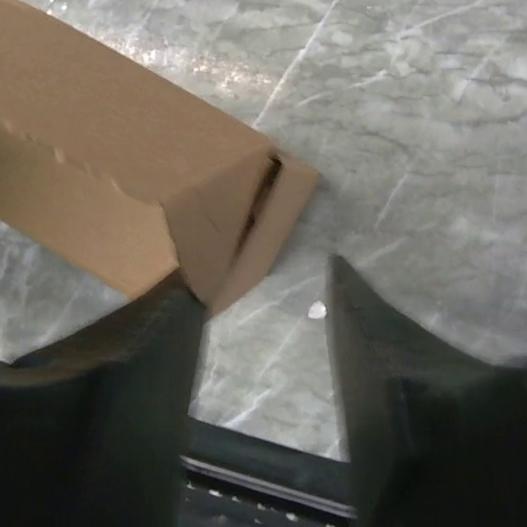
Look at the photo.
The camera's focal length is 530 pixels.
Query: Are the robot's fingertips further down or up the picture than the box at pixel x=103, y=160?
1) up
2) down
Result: 2
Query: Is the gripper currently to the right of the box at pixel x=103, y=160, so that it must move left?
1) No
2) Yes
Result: 2
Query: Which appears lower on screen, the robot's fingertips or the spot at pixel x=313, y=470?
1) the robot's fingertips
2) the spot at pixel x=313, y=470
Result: 2
